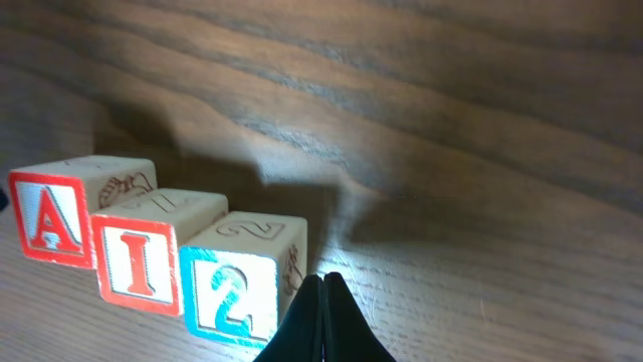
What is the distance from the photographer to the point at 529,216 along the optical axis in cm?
9.6

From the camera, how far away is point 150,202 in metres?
0.106

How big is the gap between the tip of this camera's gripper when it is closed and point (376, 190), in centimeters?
3.8

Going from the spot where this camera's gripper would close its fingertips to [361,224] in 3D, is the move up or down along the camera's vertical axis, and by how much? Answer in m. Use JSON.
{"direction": "up", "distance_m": 0.020}

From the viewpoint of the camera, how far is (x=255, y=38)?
10.3 cm

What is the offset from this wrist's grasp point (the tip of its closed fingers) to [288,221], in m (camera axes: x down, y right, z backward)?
(-0.021, -0.010, -0.013)

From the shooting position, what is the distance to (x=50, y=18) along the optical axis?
0.120m

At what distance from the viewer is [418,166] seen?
100 millimetres

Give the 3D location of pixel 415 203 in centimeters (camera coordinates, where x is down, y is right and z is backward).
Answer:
(0.8, 3.1, -10.3)

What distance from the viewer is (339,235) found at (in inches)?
4.38

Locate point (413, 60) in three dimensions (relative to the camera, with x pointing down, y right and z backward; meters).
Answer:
(-0.034, 0.027, -0.094)

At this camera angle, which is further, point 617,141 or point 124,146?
point 124,146

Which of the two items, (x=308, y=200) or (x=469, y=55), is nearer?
(x=469, y=55)

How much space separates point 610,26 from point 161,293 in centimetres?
14.0

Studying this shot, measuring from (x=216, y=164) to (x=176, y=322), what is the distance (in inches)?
2.92

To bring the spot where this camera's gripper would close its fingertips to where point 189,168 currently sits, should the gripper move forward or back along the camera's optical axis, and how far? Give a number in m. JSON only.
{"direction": "forward", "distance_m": 0.025}

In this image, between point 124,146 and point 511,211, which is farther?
point 124,146

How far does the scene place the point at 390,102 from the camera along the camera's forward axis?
0.321 ft

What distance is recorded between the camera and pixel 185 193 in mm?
116

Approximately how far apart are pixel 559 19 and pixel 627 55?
19 mm

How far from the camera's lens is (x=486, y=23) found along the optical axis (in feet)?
0.287

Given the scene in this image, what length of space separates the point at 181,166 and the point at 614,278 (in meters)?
0.143

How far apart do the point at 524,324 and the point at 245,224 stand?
9.5 cm

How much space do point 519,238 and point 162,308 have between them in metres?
0.109

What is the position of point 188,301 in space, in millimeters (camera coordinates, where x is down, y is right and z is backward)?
(35, -37, -93)
